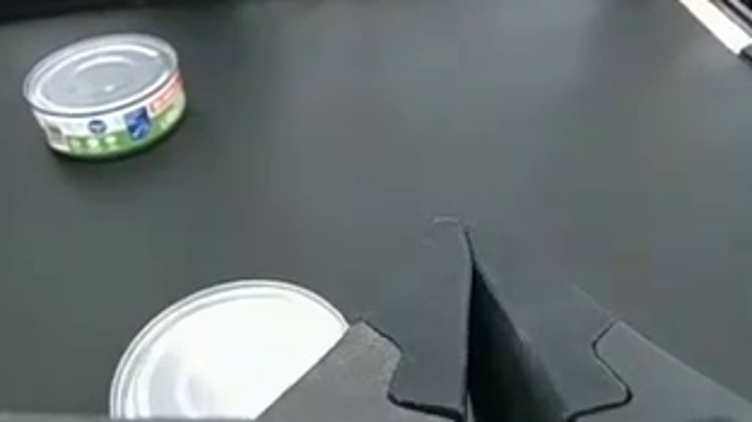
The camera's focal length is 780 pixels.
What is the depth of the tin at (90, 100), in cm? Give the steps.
Real span ≈ 7.9 cm
Edges: (35, 115), (180, 78)
Span in the image = √((180 - 35)² + (115 - 78)²) = 150 px
Depth = focal length · real span / span in the image = 780 · 7.9 / 150 = 41.1 cm
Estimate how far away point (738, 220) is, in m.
0.363
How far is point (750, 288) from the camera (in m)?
0.330
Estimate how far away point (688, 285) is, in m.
0.333
